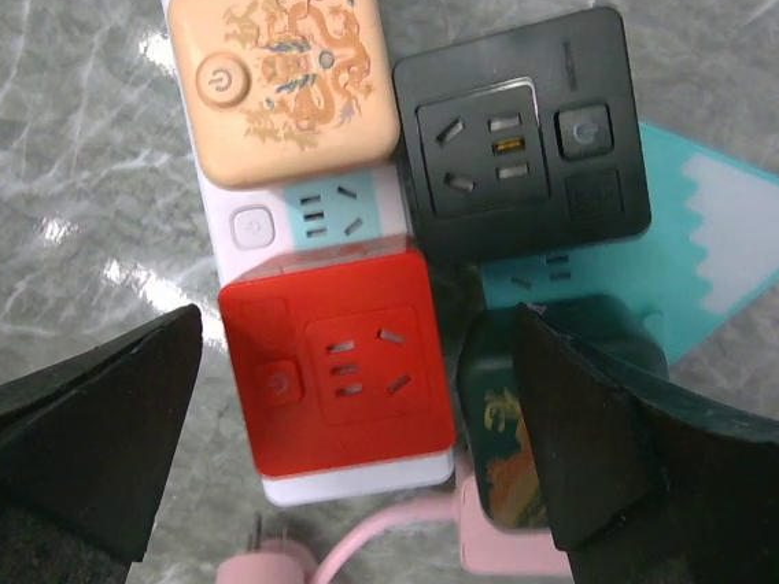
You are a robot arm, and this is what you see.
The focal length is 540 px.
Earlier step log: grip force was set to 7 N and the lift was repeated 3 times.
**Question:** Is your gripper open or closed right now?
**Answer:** Open

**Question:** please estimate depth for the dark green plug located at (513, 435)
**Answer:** 0.152 meters

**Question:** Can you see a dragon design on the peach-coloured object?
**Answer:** Yes

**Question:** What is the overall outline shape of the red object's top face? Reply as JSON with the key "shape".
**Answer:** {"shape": "rounded square"}

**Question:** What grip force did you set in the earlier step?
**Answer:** 7 N

